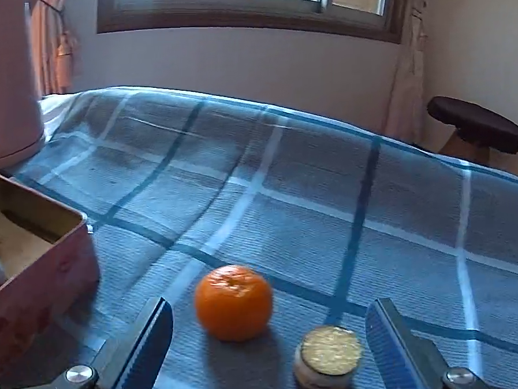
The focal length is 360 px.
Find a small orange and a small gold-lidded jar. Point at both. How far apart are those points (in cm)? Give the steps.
Small orange: at (233, 296), depth ≈ 19.3 cm
Small gold-lidded jar: at (328, 353), depth ≈ 17.1 cm
Difference in the image plane ≈ 5.7 cm
Depth difference = 19.3 - 17.1 = 2.2 cm
Straight-line distance = √(difference in the image plane² + depth difference²) = √(5.7² + 2.2²) = 6.1 cm
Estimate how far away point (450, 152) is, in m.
1.82
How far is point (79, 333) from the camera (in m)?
0.19
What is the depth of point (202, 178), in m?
0.35
